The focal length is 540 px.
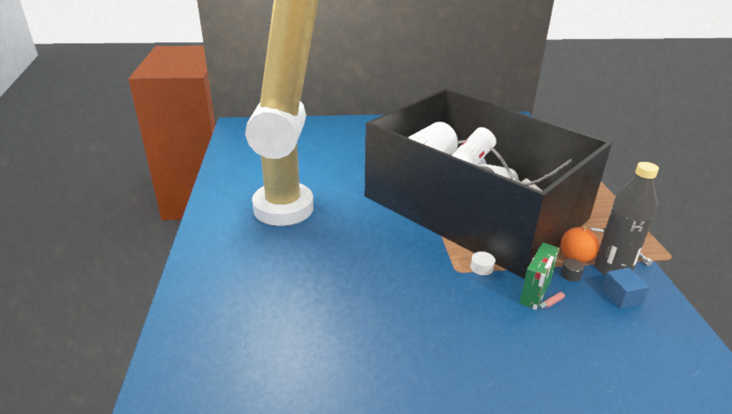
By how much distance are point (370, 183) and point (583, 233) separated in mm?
417

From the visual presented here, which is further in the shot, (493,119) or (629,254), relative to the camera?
(493,119)

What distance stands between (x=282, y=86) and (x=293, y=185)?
0.664ft

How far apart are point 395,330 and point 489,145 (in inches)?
16.46

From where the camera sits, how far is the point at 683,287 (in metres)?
2.29

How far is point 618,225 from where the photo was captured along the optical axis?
0.88m

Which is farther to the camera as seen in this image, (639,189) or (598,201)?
(598,201)

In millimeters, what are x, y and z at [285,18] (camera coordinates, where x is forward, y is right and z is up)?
(850, -128, 298)

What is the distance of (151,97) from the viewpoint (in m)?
2.31

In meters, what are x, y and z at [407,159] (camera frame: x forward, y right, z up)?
(1.007, 0.077, 0.090)

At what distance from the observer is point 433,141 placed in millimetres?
1046

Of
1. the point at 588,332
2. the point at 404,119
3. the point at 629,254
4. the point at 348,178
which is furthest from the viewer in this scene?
the point at 348,178

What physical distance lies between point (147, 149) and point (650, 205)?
2.16 meters

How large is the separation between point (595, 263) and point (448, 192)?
0.949ft

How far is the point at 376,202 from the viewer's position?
44.03 inches

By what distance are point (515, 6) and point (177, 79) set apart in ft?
4.87

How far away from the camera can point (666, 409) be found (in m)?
0.71

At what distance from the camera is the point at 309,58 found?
140.2cm

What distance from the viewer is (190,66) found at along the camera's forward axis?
2.38 meters

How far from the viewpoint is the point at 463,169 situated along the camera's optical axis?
921mm

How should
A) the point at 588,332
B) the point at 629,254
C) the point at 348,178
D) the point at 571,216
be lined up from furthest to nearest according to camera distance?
the point at 348,178
the point at 571,216
the point at 629,254
the point at 588,332

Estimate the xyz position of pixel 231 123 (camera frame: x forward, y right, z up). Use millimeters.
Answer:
(1439, -359, 223)
